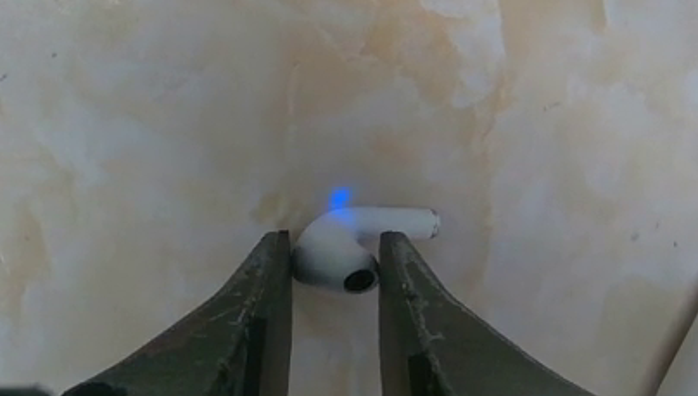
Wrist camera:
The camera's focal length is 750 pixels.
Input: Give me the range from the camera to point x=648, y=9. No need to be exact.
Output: Maybe 6 inches.
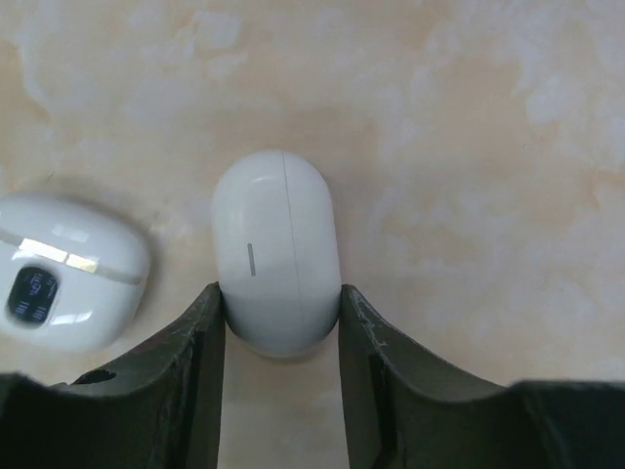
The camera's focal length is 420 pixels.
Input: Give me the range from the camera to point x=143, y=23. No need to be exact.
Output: Maybe 6 inches.
